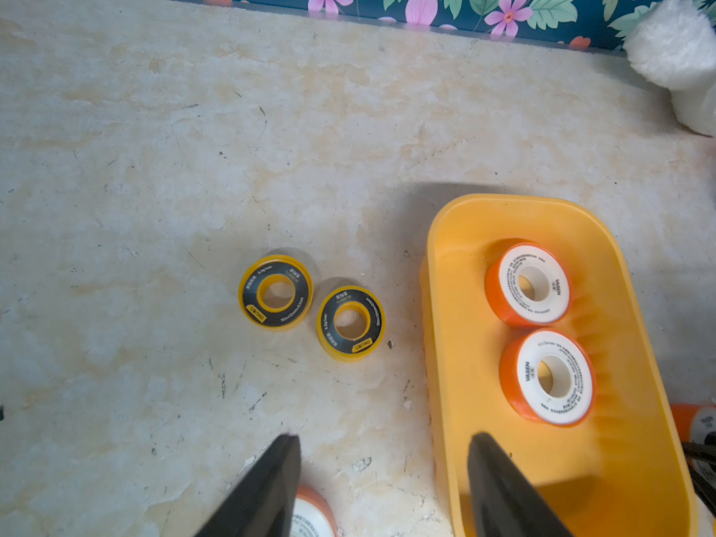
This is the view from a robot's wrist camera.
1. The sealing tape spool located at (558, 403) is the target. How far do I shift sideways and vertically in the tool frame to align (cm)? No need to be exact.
It's 13 cm right and 10 cm down.
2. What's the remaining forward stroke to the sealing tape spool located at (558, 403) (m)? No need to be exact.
0.11 m more.
